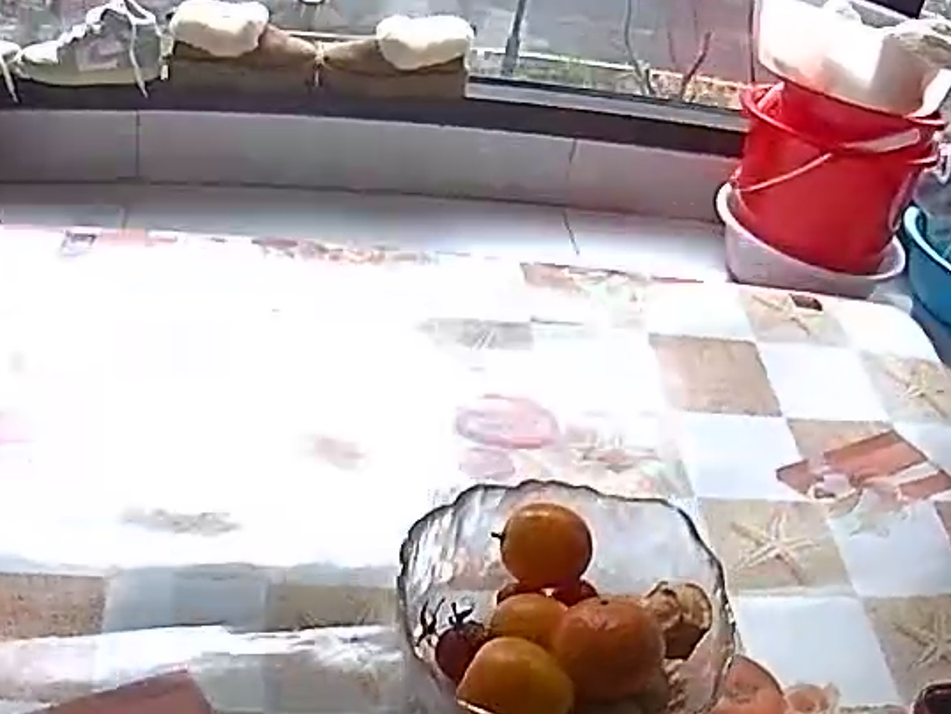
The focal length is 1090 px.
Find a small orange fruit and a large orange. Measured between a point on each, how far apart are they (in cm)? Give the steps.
Small orange fruit: at (513, 679), depth ≈ 35.5 cm
Large orange: at (612, 647), depth ≈ 37.0 cm
Difference across the image ≈ 3.4 cm
Depth difference = 37.0 - 35.5 = 1.5 cm
Total distance = √(difference across the image² + depth difference²) = √(3.4² + 1.5²) = 3.7 cm
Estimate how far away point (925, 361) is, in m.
0.656
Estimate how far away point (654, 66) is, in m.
1.908
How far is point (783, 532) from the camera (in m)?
0.521
